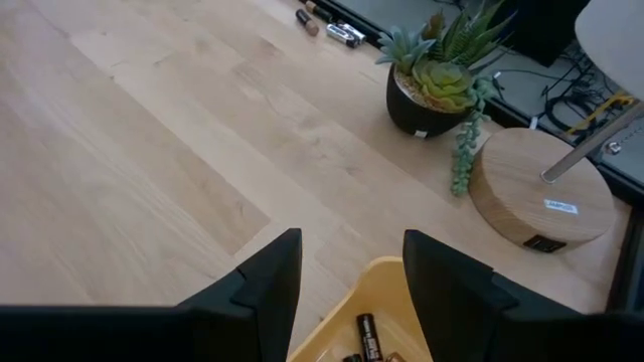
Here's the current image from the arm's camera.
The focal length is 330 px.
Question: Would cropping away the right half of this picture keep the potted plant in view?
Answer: no

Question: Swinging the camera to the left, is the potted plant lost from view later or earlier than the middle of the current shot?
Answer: earlier

